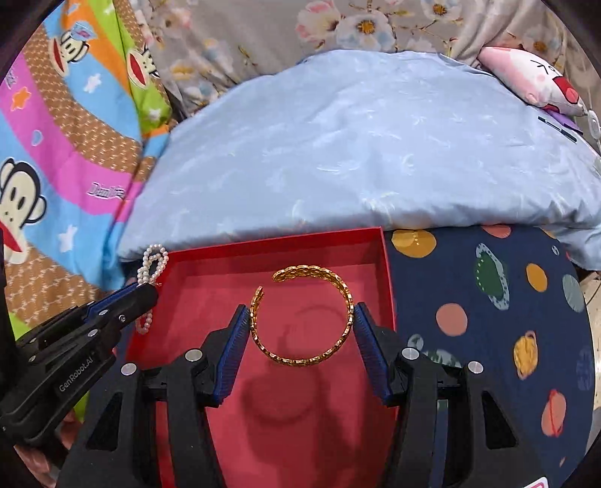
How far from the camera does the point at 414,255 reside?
208mm

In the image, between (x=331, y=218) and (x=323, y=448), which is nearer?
(x=323, y=448)

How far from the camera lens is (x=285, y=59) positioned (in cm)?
67.8

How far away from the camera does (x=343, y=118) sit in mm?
358

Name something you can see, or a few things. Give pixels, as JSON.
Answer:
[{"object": "red box", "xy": [383, 270]}, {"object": "gold bangle", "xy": [304, 357]}]

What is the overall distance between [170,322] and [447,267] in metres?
0.306

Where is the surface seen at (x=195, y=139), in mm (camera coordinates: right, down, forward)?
(-272, -292, 504)

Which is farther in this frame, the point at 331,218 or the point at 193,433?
the point at 331,218

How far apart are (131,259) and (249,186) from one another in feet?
0.803

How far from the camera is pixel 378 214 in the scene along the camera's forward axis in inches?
8.38

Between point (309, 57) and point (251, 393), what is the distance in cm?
100.5

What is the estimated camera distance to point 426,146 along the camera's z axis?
258 millimetres

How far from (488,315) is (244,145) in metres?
0.429

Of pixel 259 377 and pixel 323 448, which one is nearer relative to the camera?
pixel 323 448

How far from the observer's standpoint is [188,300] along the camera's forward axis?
251 mm

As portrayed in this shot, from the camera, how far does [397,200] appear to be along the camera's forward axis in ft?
0.695

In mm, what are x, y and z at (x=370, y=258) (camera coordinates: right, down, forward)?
(64, 6, 209)

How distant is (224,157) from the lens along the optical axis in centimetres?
36.7
